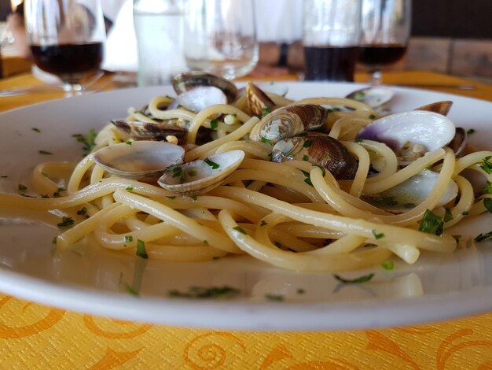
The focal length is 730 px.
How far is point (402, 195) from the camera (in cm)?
46.0
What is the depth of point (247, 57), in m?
0.829
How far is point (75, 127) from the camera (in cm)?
57.9
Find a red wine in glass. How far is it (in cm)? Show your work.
Pixel: (68, 59)
Endpoints: (34, 59), (101, 59)
Apparent size = 101 - 34 = 67 px
Actual size ≈ 7.0 cm
Distance = focal length × actual size / apparent size = 730 × 7.0 / 67 = 76.3 cm
